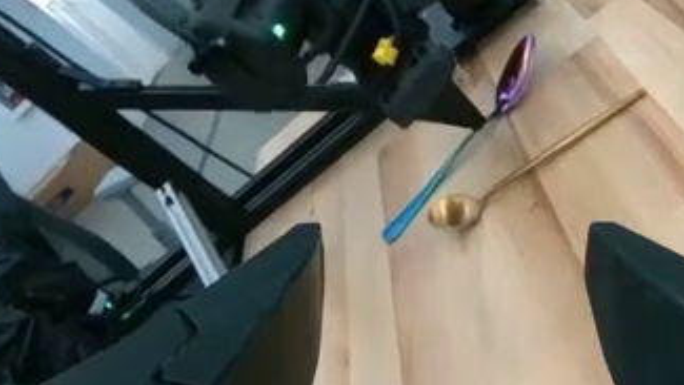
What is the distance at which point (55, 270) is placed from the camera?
2.769 feet

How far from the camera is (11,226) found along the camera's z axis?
66.08 inches

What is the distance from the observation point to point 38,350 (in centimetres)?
145.8

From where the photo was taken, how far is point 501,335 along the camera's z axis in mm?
409

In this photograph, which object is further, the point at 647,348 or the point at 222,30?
the point at 222,30

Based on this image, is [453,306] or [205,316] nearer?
[205,316]

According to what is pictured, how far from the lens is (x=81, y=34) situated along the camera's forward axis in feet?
16.626

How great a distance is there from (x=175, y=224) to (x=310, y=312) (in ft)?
2.195

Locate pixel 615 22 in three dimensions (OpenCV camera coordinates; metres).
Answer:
(0.216, -0.134, 0.513)

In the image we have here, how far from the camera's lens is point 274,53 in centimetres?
41.5

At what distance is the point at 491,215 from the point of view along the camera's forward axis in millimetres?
485

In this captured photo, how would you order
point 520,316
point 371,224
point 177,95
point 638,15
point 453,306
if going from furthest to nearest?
point 177,95
point 371,224
point 638,15
point 453,306
point 520,316

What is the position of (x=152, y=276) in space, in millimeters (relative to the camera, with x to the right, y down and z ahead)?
(-228, 100, 866)

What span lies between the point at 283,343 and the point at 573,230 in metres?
0.366

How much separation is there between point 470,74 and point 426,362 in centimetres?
29.9

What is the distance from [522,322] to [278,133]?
1.746 ft

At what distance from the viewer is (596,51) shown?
1.661ft

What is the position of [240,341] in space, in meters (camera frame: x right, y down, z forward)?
(-0.010, 0.014, 0.068)

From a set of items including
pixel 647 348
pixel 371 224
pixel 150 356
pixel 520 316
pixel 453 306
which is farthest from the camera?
pixel 371 224

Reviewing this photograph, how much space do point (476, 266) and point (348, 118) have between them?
0.309 m

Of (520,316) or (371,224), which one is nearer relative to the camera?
(520,316)

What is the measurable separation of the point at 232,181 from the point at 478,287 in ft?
1.414

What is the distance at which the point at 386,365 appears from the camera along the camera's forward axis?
47.3cm
